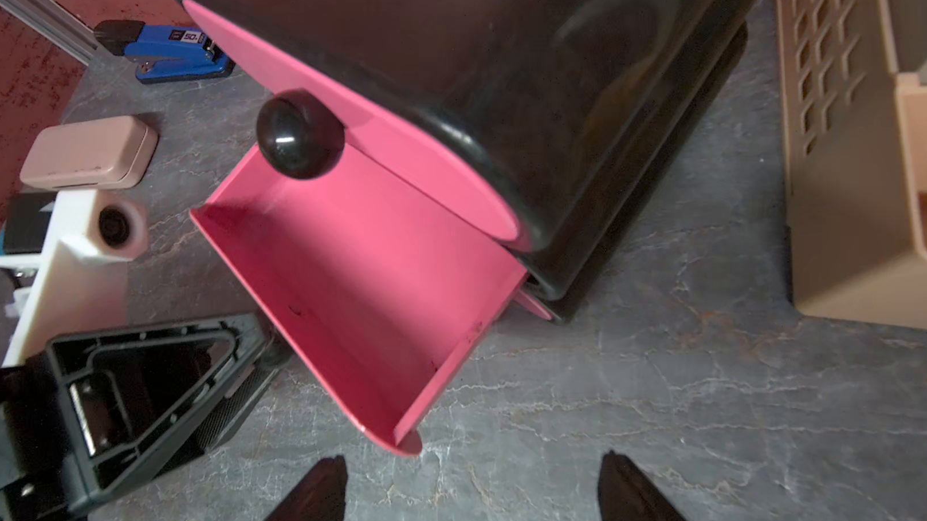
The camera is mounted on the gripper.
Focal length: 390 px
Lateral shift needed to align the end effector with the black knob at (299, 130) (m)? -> 0.059 to the left
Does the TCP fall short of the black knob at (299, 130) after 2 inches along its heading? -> Yes.
